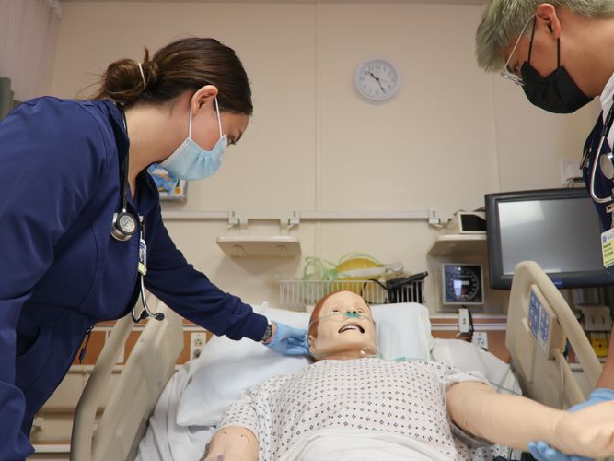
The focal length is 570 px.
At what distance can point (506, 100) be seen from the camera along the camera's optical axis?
11.1ft

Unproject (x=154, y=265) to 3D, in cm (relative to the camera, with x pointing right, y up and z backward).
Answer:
(-48, -11, -180)

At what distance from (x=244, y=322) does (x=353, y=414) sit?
24.9 inches

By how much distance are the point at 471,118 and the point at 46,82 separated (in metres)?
2.58

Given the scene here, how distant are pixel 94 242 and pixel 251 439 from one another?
30.7 inches

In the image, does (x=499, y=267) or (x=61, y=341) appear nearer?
(x=61, y=341)

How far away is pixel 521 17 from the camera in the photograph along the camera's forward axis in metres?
1.26

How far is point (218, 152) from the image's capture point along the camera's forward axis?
153cm

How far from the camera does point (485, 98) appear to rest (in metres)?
3.41

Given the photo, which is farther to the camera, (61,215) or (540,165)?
(540,165)

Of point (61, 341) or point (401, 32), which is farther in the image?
point (401, 32)

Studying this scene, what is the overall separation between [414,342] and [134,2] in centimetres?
282

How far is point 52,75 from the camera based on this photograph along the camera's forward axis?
359 centimetres

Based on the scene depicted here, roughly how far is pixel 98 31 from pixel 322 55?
142 centimetres

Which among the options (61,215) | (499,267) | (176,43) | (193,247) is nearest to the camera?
(61,215)

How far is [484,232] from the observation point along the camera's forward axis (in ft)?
9.59

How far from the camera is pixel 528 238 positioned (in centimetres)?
284

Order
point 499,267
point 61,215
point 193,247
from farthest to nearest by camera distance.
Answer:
point 193,247 > point 499,267 > point 61,215

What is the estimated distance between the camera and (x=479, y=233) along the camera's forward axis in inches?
114

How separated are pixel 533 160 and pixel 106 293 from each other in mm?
2802

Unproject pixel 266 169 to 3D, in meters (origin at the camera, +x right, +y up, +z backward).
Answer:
(-0.24, 0.36, -3.39)

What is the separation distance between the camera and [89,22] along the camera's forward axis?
12.0 ft

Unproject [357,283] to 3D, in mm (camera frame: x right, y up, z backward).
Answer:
(274, -284, -3026)
